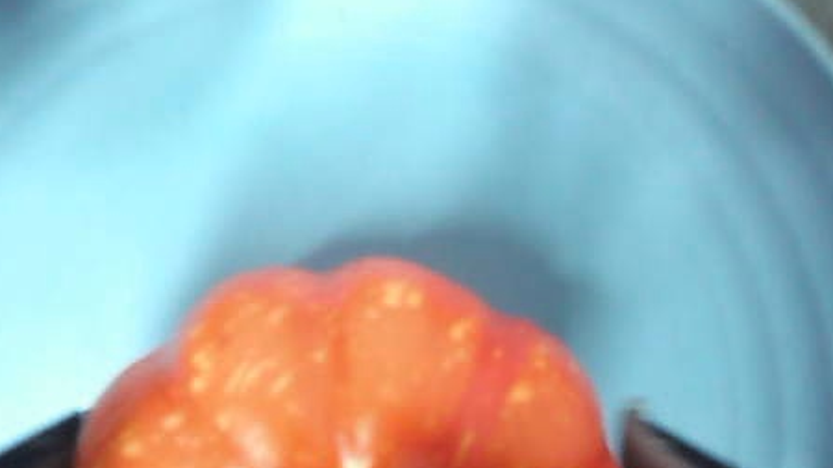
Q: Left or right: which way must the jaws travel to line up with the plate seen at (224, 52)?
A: The plate seen at (224, 52)? left.
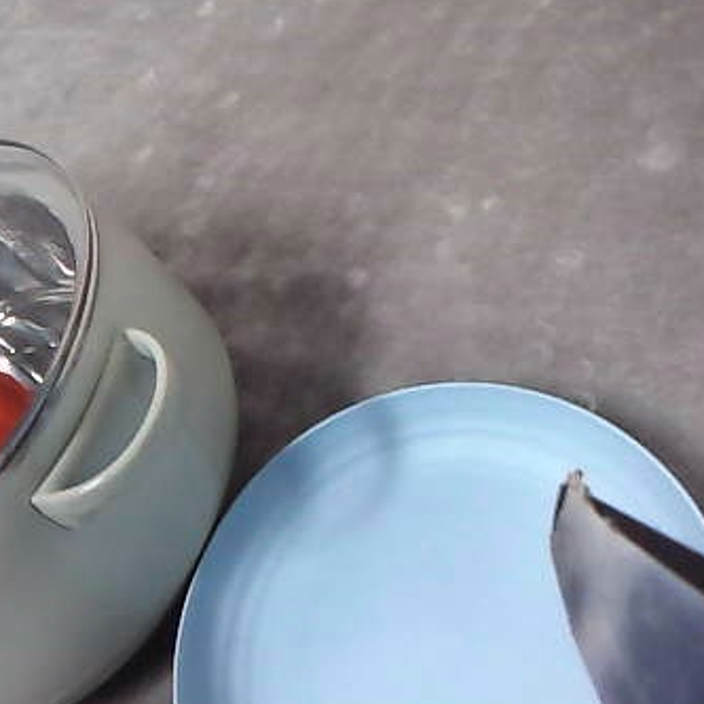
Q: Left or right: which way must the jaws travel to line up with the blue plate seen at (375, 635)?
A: The blue plate seen at (375, 635)? right.
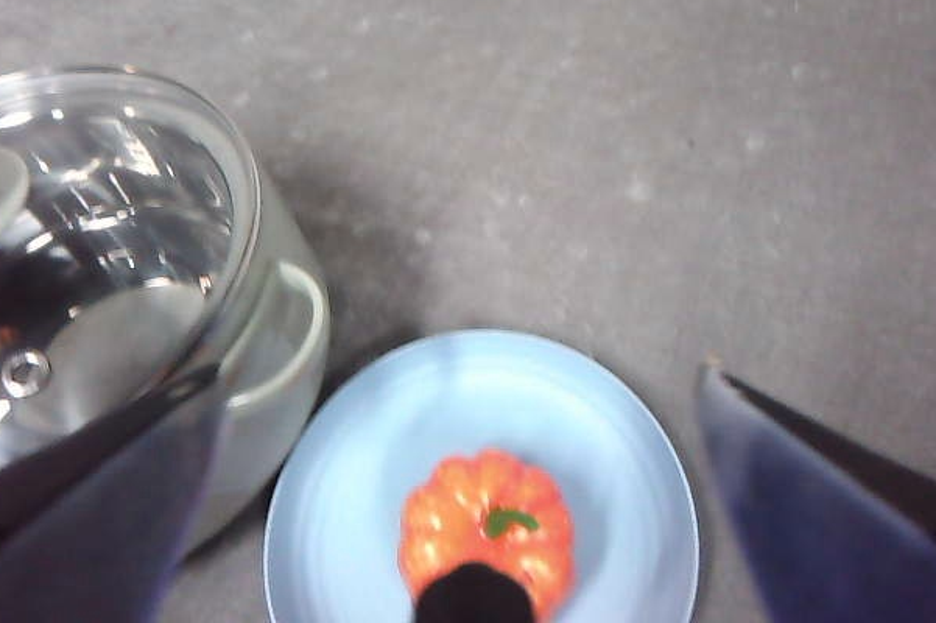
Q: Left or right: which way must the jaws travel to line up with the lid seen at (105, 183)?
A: The lid seen at (105, 183)? left.
